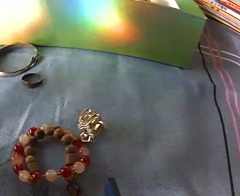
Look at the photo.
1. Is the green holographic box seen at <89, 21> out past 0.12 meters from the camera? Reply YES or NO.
YES
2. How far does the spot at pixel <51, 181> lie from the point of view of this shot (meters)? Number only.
0.121
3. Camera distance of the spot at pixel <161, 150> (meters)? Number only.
0.156
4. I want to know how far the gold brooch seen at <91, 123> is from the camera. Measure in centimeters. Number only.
15.5
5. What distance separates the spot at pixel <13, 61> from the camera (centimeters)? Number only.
20.6
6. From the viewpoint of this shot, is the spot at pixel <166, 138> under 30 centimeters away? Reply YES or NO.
YES
